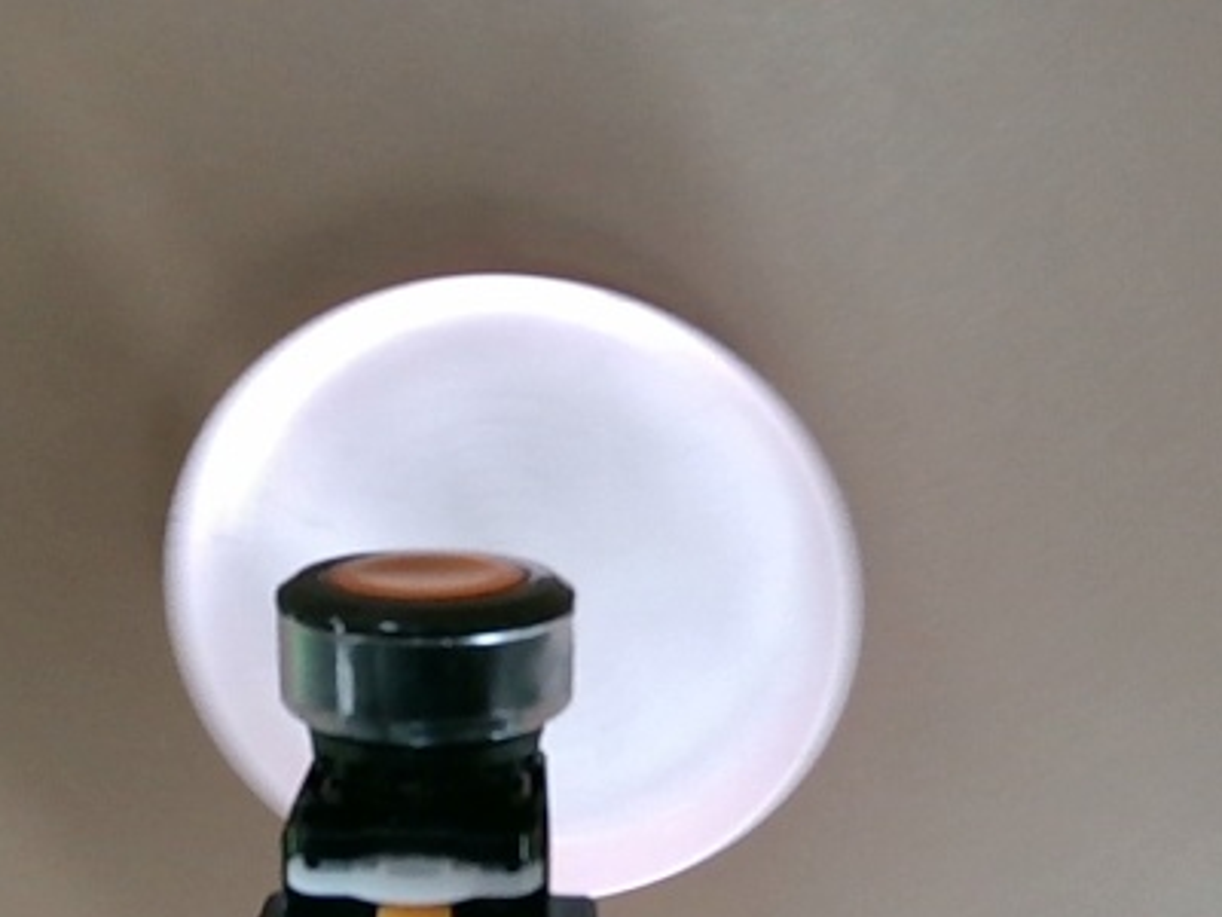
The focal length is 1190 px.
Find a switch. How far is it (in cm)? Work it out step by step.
Position in the image: (423, 719)
Endpoints: (285, 855), (548, 855)
Span in pixels = 548 - 285 = 263 px
Physical span ≈ 2.9 cm
Distance from the camera = focal length * physical span / span in pixels = 1190 * 2.9 / 263 = 13.1 cm
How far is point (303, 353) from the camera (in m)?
0.31
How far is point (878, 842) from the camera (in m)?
0.35
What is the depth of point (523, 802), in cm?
13.3
